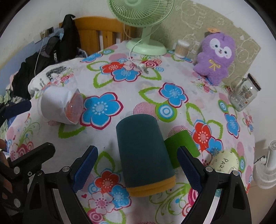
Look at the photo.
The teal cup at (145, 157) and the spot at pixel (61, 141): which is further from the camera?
The spot at pixel (61, 141).
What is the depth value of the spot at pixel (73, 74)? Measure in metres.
Approximately 0.261 m.
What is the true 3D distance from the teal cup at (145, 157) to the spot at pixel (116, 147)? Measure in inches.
Approximately 2.8 in.
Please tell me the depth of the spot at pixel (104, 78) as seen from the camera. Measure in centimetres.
Approximately 25.8 cm.
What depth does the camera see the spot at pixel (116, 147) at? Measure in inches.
Approximately 6.9 in.
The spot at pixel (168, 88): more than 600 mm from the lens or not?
No.
